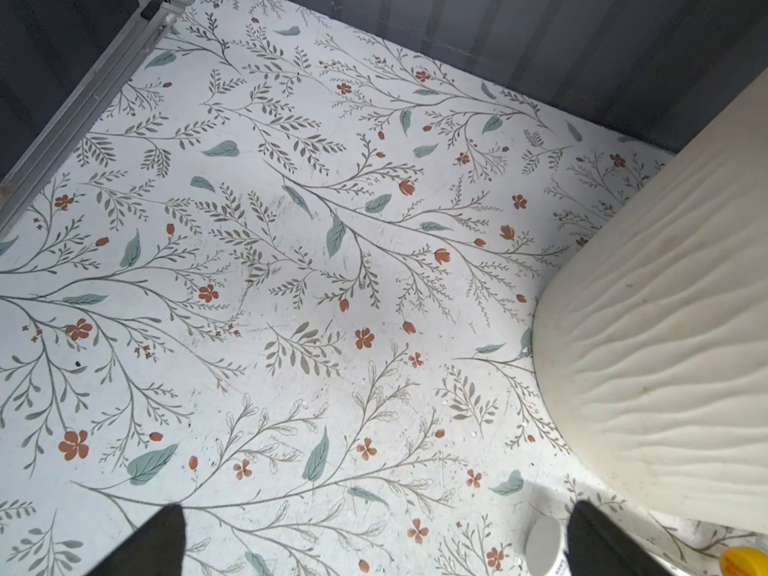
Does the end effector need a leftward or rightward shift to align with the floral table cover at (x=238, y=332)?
Left
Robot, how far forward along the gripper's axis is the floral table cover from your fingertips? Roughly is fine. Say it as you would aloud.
One hundred ninety-eight millimetres
